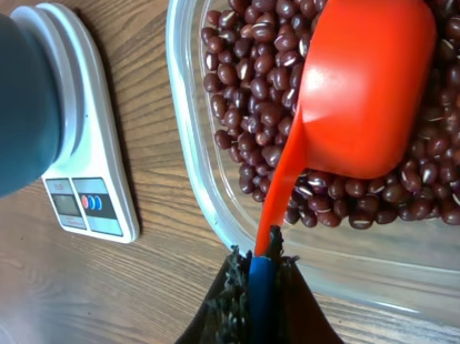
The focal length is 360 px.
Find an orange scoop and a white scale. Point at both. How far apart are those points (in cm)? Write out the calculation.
Orange scoop: at (370, 50), depth ≈ 9.7 cm
White scale: at (85, 178), depth ≈ 32.0 cm
Offset across the image ≈ 20.0 cm
Depth offset = 32.0 − 9.7 = 22.3 cm
Distance = √(offset across the image² + depth offset²) = √(20.0² + 22.3²) = 30.0 cm
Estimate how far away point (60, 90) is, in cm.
27.8
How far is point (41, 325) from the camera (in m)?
0.576
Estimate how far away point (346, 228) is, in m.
0.183
